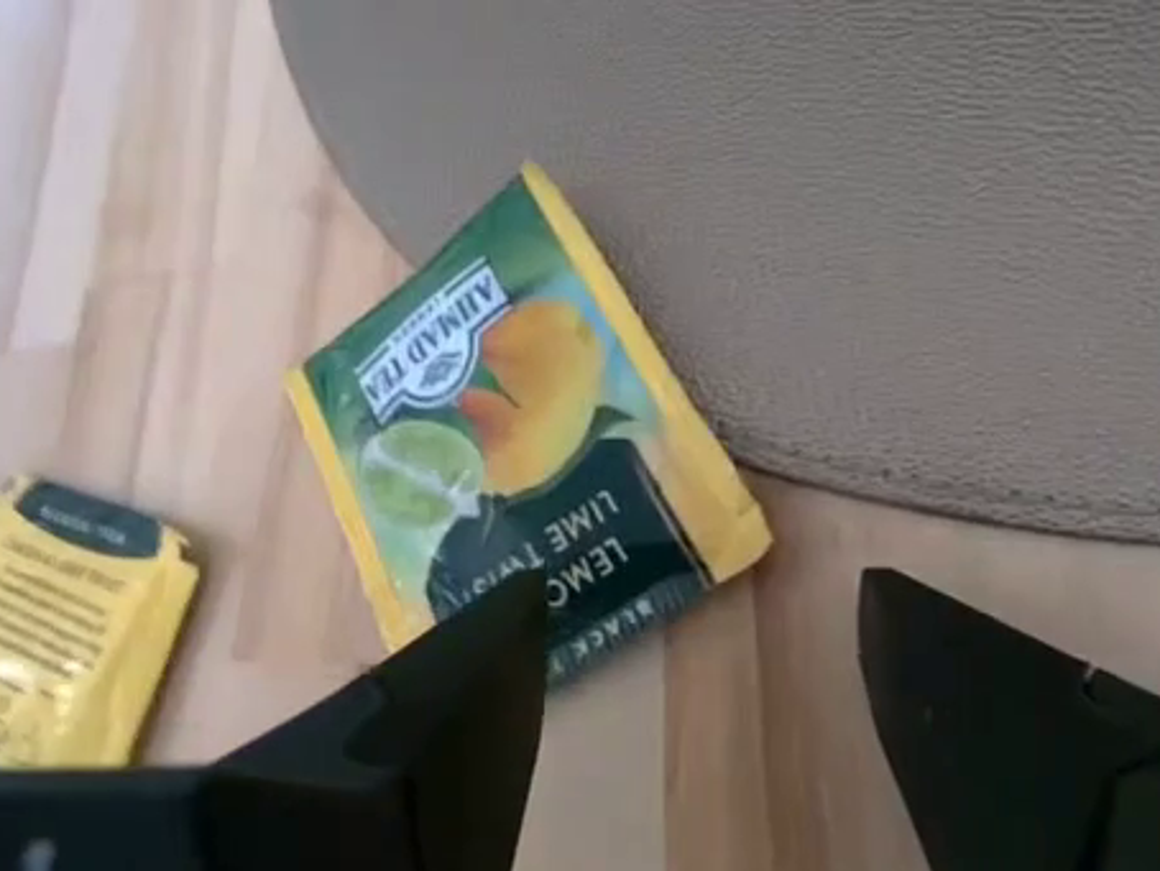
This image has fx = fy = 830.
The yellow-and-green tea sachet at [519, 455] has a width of 58 millimeters.
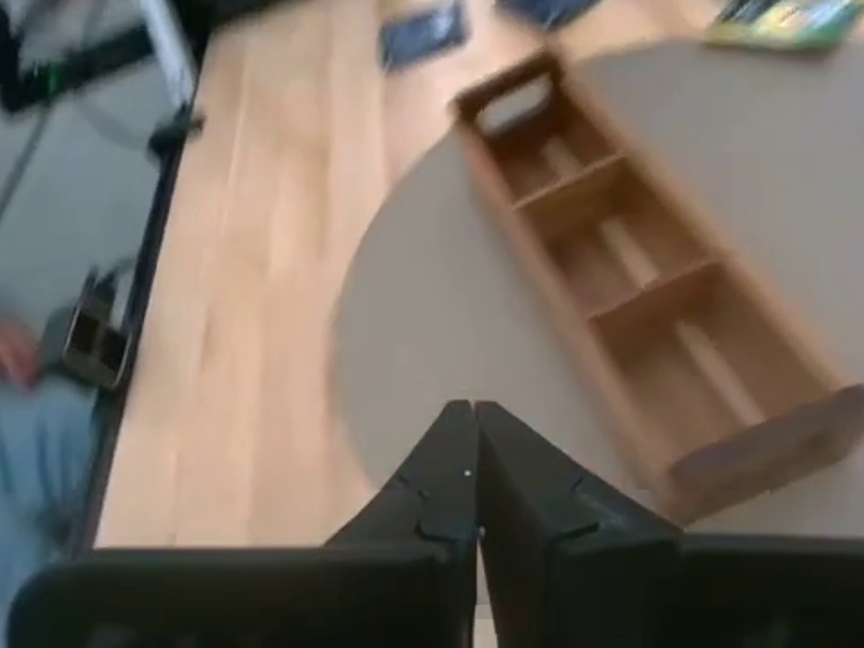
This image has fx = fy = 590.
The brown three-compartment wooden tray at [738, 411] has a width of 82 millimeters.
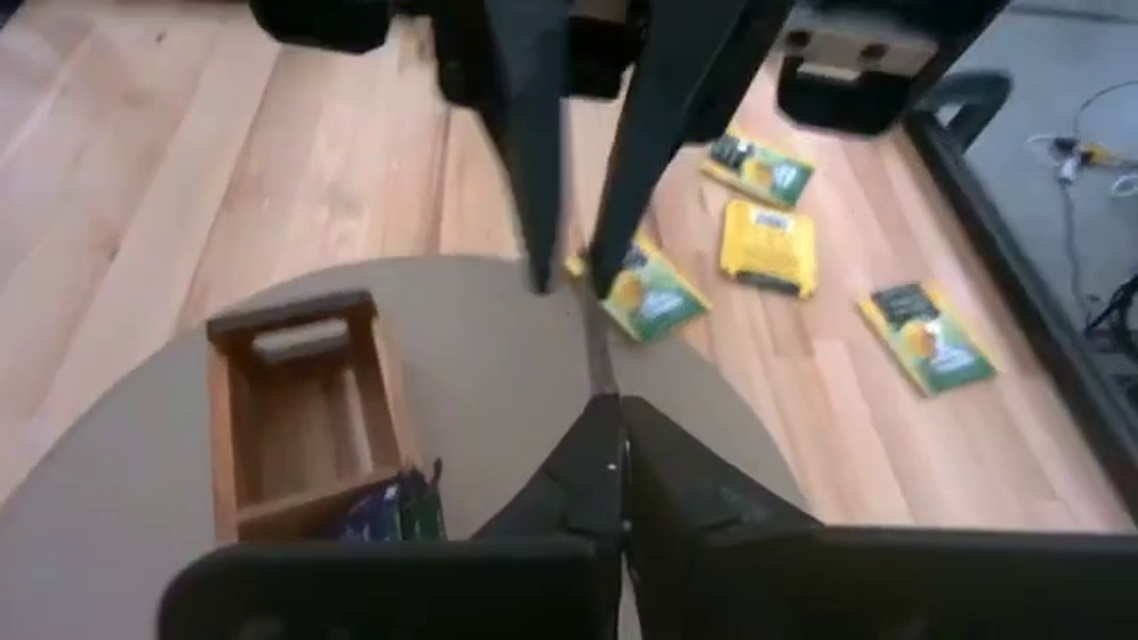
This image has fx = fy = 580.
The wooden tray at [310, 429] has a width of 76 millimeters.
